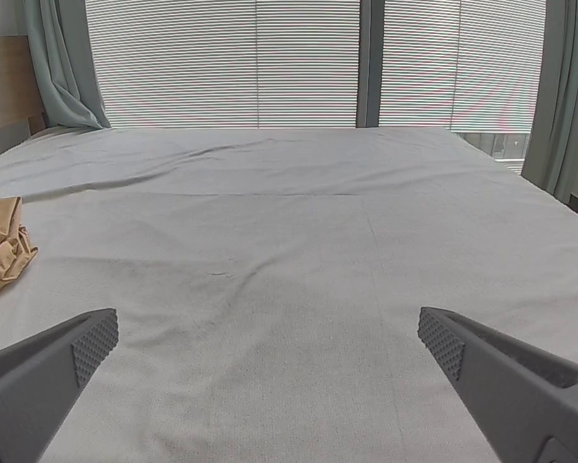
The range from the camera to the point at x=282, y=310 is 0.481 m.
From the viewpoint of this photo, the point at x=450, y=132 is 1.350 m away.
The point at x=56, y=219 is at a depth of 0.658 m.
